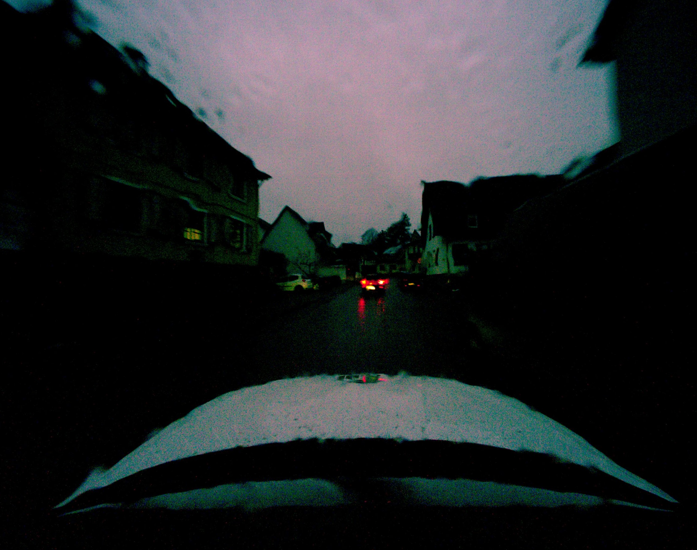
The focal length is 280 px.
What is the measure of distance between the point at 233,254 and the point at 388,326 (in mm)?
10374

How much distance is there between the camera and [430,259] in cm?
2901

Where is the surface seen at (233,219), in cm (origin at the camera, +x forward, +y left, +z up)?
(1494, 612, 292)

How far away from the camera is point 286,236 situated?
34.5 m

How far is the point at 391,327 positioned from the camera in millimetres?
7734

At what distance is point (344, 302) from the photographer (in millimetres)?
13751

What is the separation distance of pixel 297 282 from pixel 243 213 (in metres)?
7.00

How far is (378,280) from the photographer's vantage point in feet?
61.7

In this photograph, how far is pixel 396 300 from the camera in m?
14.8

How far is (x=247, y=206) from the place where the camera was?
16.2 meters

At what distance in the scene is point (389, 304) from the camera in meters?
12.9

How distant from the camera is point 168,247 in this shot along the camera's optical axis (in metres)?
10.9

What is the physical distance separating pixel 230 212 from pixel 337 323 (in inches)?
383

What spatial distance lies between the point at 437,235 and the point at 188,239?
2001 centimetres

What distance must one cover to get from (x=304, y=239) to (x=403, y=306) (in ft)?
78.3

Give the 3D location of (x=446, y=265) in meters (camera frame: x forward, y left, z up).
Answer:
(22.85, -8.13, 0.79)

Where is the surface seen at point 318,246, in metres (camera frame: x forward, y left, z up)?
(34.14, 3.72, 3.50)

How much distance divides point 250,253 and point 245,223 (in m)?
1.74
